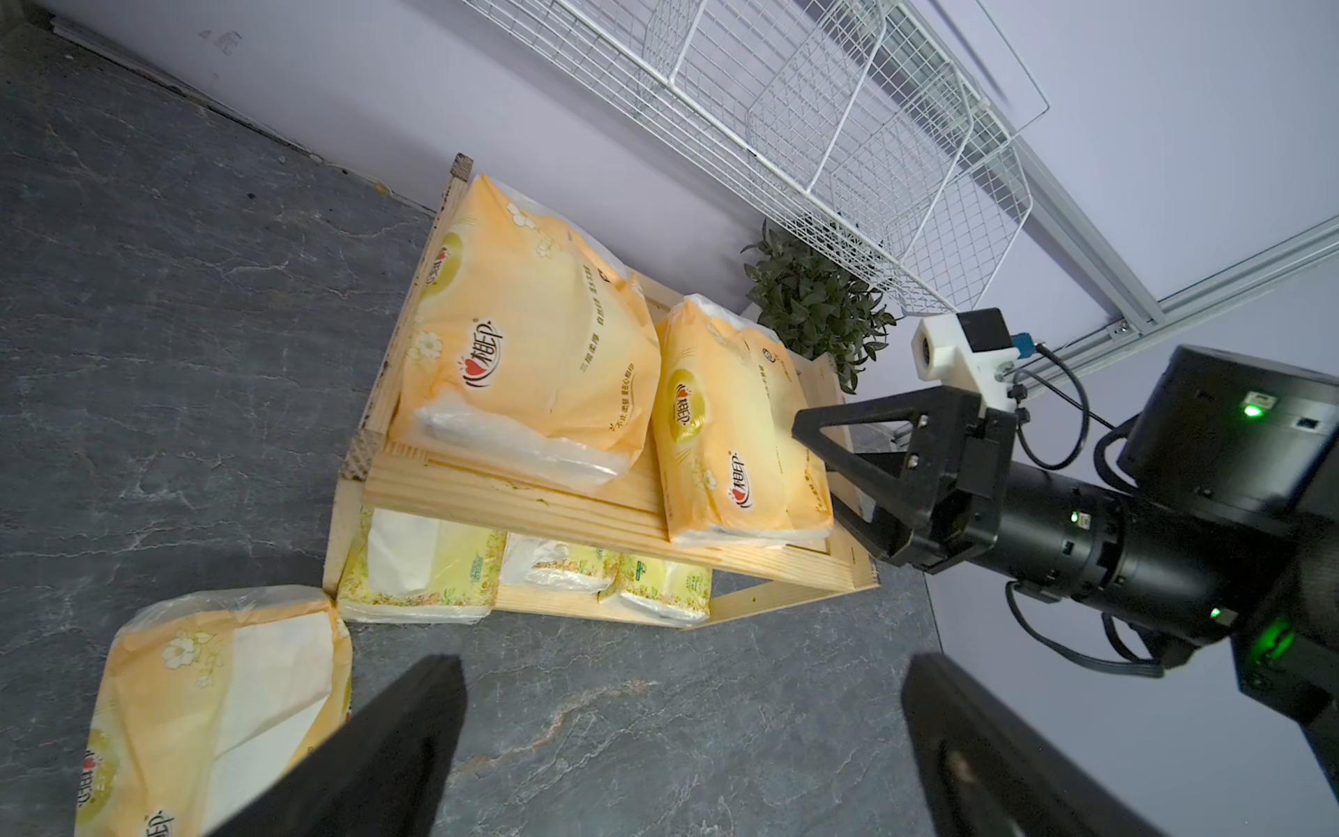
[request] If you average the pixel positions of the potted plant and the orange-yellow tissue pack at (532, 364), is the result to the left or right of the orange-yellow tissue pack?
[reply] right
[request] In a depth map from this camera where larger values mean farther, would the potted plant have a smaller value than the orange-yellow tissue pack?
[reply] no
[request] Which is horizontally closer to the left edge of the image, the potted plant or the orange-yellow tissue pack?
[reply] the orange-yellow tissue pack
